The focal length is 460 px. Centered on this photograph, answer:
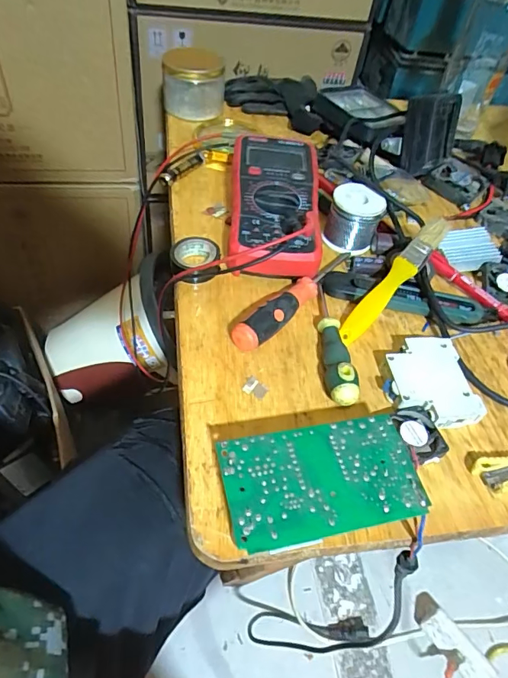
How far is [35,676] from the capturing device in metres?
0.249

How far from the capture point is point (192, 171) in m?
0.535

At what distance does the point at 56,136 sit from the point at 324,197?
0.406 m

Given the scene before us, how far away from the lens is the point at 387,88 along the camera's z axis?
74.9 centimetres

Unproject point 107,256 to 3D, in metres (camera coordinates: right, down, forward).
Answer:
(-0.258, -0.145, 0.801)

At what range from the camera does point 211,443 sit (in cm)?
32.3

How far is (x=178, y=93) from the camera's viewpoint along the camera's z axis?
593 millimetres

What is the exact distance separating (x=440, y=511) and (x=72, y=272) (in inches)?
28.57

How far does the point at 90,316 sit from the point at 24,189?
0.234m

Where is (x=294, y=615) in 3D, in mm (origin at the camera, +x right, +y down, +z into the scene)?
(65, 450, 742)

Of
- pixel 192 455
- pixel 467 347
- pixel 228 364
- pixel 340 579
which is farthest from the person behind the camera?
pixel 340 579

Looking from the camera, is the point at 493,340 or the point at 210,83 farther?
the point at 210,83

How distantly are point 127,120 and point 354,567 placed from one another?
81.1 cm

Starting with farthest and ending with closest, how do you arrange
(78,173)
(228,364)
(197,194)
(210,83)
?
(78,173)
(210,83)
(197,194)
(228,364)

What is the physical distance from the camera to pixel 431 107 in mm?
514

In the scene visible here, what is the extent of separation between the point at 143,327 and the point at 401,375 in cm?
48.4

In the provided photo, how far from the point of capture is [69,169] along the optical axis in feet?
2.232

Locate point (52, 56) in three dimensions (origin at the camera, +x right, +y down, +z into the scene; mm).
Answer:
(-251, -351, 566)

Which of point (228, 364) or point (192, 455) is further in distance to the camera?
point (228, 364)

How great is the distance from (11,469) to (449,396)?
584 millimetres

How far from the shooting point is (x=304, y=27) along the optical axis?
0.679m

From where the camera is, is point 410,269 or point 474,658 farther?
point 474,658

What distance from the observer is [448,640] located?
0.701 metres
